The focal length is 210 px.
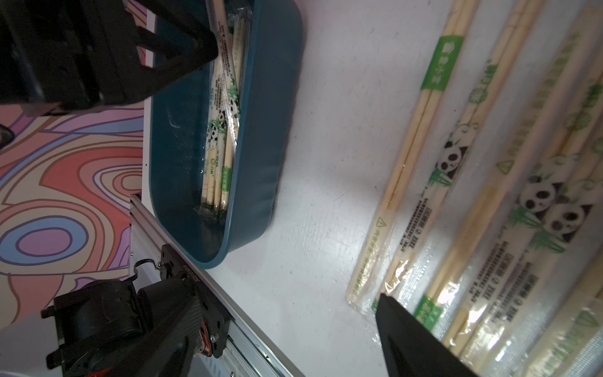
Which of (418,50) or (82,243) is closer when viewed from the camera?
(418,50)

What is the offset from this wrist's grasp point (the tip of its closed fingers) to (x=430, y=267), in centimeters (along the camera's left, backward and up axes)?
(-8.7, -4.0, 0.3)

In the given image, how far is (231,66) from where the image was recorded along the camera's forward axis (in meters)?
0.201

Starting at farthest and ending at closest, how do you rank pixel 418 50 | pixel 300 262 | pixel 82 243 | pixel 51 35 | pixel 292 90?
pixel 82 243, pixel 300 262, pixel 292 90, pixel 418 50, pixel 51 35

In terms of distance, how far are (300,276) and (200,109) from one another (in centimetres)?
23.1

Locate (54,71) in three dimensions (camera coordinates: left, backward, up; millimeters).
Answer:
(108, -96, 49)

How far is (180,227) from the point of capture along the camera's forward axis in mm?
242

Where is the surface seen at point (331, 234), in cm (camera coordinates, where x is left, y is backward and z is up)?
(-3.3, -18.1, -3.7)

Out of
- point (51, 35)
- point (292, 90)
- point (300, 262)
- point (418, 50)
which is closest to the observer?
point (51, 35)

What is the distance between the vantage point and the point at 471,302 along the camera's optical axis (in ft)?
0.402

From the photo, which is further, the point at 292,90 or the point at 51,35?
the point at 292,90

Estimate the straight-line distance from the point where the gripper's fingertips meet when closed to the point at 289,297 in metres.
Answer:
0.131

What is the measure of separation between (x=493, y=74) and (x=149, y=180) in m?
0.319

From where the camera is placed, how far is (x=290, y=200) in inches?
8.13

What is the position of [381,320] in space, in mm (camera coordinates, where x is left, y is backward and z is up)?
(-40, -96, -56)

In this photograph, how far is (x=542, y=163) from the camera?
0.338 feet

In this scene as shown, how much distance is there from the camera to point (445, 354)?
0.211 feet

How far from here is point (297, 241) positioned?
203 mm

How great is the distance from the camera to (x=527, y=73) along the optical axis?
0.105m

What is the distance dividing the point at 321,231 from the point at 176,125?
0.217 metres

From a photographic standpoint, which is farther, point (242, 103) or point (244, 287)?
point (244, 287)

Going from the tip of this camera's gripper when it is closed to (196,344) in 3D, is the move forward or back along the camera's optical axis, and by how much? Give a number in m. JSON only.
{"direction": "back", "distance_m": 0.020}

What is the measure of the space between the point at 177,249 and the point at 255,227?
9.92 inches

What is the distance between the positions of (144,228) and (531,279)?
57.6 cm

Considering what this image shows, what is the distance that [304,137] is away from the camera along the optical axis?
0.192 meters

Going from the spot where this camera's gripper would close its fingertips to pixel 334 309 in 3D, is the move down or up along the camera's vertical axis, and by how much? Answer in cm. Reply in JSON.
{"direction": "down", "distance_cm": 4.7}

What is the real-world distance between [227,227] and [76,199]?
492 mm
